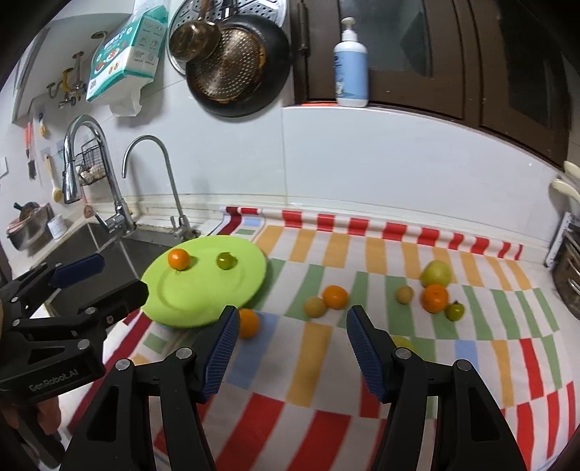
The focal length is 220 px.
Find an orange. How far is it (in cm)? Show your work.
Position in the image: (335, 296)
Opposite edges: (322, 293), (347, 301)
Size in the image = sqrt((347 - 322)^2 + (301 - 293)^2) = 26 px
Physical size: about 3.4 cm
Distance from the camera = focal length * physical size / size in the image = 220 * 3.4 / 26 = 28.8 cm
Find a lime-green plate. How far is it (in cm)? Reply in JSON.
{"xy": [192, 296], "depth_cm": 30.7}
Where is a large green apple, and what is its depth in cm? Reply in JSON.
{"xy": [438, 272], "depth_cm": 27.8}
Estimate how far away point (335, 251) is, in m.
0.395
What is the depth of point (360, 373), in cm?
21.0
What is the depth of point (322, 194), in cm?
43.5
